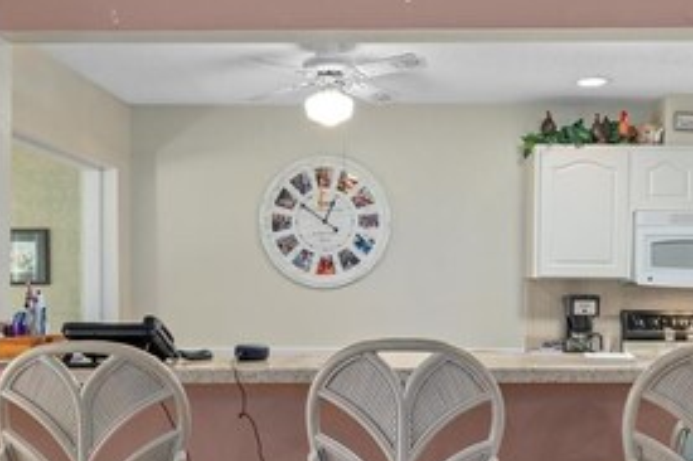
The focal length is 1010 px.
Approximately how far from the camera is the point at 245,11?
9.56ft

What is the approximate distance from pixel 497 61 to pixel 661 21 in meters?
1.96

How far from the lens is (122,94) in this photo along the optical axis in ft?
18.7

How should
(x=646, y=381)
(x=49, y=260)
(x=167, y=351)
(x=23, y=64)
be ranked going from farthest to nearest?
(x=49, y=260) → (x=23, y=64) → (x=167, y=351) → (x=646, y=381)

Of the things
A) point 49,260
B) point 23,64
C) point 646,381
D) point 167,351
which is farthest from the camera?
point 49,260

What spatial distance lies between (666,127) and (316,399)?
3.80m

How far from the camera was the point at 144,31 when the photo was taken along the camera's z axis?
294 cm

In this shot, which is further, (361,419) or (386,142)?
(386,142)

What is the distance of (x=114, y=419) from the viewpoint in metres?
2.18

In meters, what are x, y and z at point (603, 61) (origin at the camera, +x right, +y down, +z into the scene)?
(1.20, -0.78, 4.70)

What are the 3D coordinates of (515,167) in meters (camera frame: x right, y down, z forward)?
(0.97, -0.36, 5.79)

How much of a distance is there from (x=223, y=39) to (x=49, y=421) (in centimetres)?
128

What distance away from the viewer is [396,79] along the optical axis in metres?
5.21

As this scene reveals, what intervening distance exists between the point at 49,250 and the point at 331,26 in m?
3.40

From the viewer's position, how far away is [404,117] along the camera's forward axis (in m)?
5.83

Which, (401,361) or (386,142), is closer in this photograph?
(401,361)

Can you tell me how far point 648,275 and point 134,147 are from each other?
3.00 metres

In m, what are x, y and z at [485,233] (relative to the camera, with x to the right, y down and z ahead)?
(0.80, 0.02, 5.77)

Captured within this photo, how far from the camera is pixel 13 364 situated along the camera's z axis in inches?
85.3

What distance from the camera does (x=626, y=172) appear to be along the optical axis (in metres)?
5.24

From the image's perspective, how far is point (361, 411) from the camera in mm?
2065

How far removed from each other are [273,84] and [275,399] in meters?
2.89

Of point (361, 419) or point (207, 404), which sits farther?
point (207, 404)
